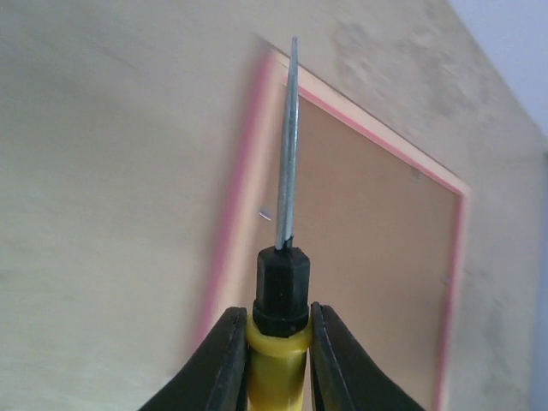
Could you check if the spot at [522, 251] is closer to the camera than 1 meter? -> yep
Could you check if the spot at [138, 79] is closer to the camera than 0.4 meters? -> yep
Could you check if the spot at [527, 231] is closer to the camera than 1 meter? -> yep
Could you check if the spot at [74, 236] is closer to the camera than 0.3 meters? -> yep
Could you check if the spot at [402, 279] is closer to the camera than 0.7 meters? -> yep
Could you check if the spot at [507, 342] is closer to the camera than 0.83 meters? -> yep
